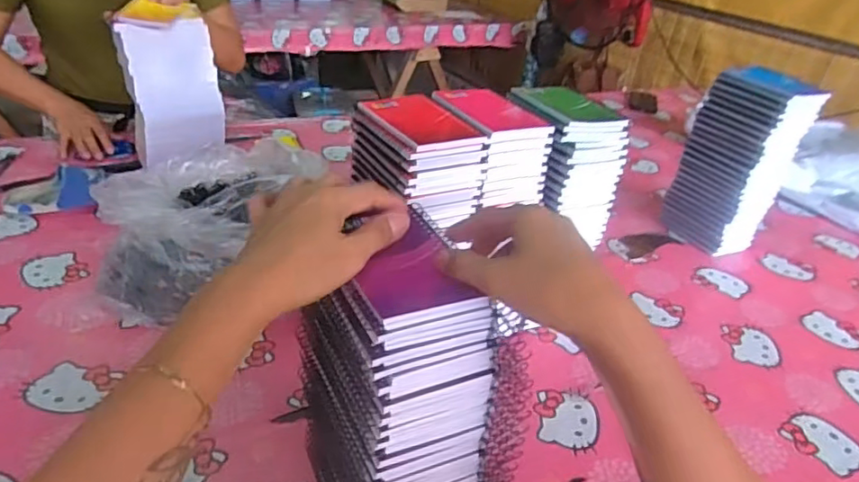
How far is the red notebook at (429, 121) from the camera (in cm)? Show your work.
Opposite edges: (357, 105), (485, 139)
True size ≈ 13.5 cm
Size in pixels = √((485 − 357)² + (139 − 105)²) = 132 px
Focal length ≈ 590 px
Distance from the camera = focal length × true size / size in pixels = 590 × 13.5 / 132 = 60.3 cm
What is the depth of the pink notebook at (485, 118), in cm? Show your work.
Opposite edges: (432, 95), (553, 131)
True size ≈ 13.9 cm
Size in pixels = √((553 − 432)² + (131 − 95)²) = 126 px
Distance from the camera = focal length × true size / size in pixels = 590 × 13.9 / 126 = 65.1 cm
